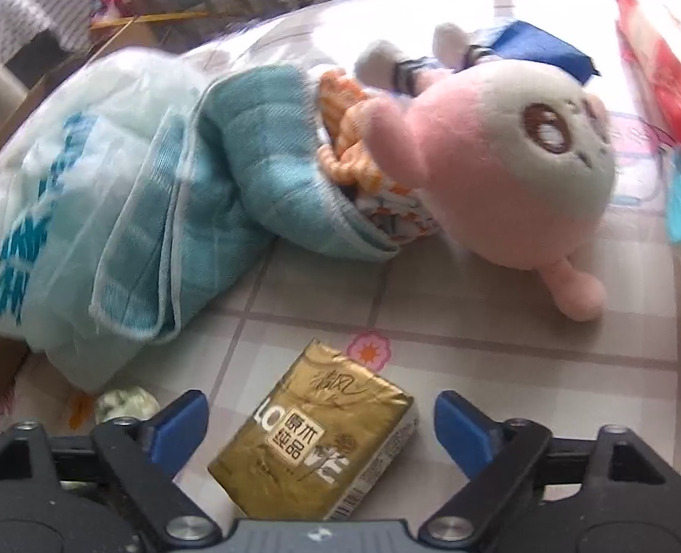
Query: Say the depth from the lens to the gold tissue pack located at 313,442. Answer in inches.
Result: 5.9 in.
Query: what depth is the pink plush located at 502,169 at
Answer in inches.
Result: 5.5 in.
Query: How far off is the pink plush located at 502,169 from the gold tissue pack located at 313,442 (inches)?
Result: 4.5 in.
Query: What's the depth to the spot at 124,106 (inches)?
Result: 8.4 in.
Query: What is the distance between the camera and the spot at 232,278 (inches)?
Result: 9.4 in.
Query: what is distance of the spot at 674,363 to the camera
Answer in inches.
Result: 5.4 in.
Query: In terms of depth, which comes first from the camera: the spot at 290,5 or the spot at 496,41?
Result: The spot at 496,41.
